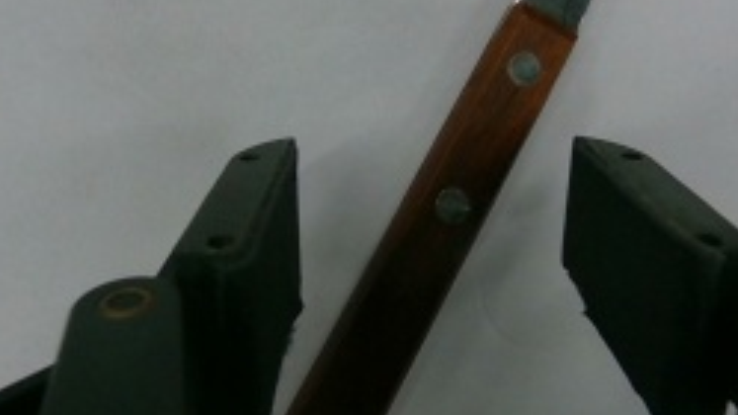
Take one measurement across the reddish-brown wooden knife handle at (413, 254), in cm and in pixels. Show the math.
Physical span ≈ 1.4 cm
Endpoints: (384, 239), (454, 277)
Span in the image = √((454 − 384)² + (277 − 239)²) = 80 px
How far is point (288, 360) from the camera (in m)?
0.122
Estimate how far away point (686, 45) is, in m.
0.121
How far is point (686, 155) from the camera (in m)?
0.122
